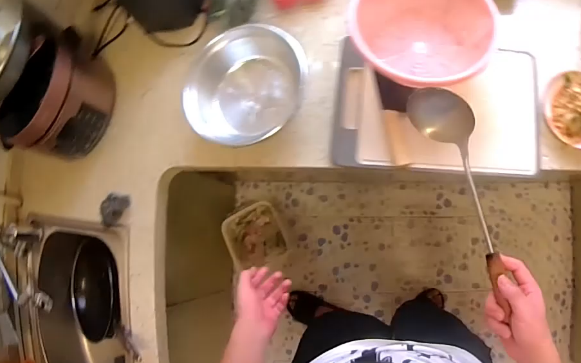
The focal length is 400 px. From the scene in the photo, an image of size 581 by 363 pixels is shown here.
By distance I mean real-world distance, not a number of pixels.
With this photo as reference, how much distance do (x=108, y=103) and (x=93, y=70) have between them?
5.78 inches

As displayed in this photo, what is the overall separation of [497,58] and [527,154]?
236mm

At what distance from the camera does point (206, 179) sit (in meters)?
1.451

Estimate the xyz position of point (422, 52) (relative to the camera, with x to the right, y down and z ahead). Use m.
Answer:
(0.278, -0.280, 0.793)

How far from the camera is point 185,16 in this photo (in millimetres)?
950

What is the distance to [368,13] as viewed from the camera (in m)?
0.816

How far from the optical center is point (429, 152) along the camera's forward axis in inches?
28.94

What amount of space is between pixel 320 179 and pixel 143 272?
92.1 centimetres

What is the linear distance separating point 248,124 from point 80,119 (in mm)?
409

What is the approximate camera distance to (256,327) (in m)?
0.612

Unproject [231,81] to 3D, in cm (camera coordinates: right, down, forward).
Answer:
(-13.8, -21.9, 87.2)

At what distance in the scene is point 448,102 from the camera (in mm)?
463

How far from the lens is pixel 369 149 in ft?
2.533

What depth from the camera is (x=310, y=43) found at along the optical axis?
2.893 ft

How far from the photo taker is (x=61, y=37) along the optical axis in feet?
2.405

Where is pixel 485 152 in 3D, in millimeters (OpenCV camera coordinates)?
(402, -59, 753)
